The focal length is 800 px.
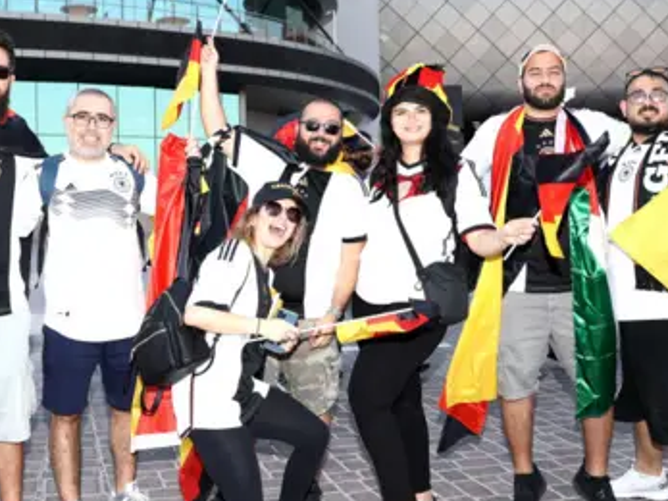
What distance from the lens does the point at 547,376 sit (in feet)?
26.3

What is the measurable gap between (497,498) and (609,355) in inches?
42.1

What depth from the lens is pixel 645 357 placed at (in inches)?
163

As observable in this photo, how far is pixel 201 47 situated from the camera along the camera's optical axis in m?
4.95

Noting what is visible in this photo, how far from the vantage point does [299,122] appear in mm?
4210

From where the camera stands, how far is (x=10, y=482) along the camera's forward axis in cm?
388

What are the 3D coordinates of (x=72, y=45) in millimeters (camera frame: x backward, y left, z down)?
(-24624, 8289, -6498)

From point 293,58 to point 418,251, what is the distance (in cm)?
2571

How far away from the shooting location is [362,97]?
33.3 m

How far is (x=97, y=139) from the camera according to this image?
13.1 ft

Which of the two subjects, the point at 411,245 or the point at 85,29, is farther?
the point at 85,29

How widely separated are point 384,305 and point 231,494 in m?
1.12

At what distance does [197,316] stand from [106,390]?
124 centimetres

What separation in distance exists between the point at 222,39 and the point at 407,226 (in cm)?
2351

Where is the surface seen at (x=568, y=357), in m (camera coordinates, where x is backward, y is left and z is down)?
(-4.47, -1.25, 0.57)

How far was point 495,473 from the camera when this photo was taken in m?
5.22

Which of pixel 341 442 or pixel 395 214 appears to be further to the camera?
pixel 341 442

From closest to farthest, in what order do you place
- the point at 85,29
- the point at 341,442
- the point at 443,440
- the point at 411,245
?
the point at 411,245 < the point at 443,440 < the point at 341,442 < the point at 85,29

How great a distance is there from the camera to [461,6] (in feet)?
169

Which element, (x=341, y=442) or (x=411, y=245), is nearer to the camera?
(x=411, y=245)

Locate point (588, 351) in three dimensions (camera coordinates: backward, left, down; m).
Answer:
(-4.38, -1.32, 0.52)

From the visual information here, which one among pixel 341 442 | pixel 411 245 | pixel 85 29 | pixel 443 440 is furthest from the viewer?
pixel 85 29

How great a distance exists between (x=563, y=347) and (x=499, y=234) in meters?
0.95
